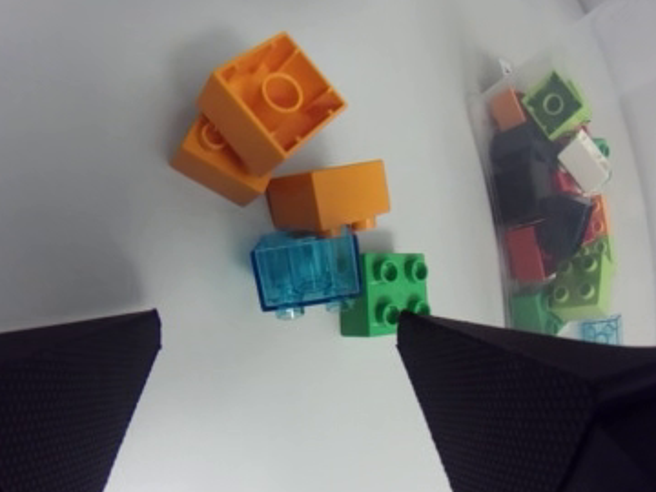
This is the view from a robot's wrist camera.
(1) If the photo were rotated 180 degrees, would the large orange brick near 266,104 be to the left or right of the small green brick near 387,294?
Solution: right
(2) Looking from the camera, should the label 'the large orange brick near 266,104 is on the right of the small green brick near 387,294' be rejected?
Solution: yes
